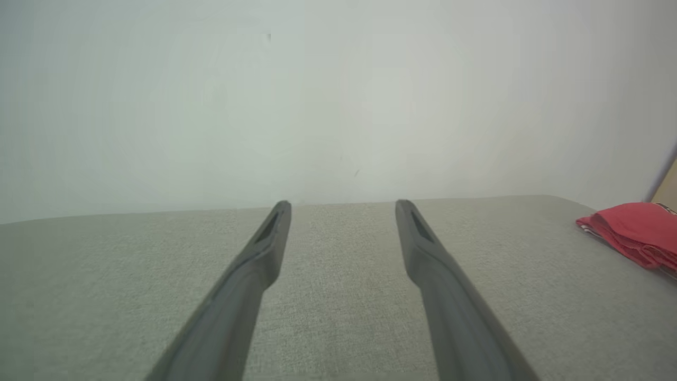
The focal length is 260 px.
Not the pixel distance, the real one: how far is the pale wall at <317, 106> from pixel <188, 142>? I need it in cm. I get 24 cm.
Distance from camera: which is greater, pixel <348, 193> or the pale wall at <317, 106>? Farther: pixel <348, 193>
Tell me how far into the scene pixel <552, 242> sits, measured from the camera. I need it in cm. The depth is 35 cm.
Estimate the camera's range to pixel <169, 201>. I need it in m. Estimated at 0.48 m.
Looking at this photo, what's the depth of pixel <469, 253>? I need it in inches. 12 in from the camera.
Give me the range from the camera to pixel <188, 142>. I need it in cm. Roughly 45 cm from the viewpoint.
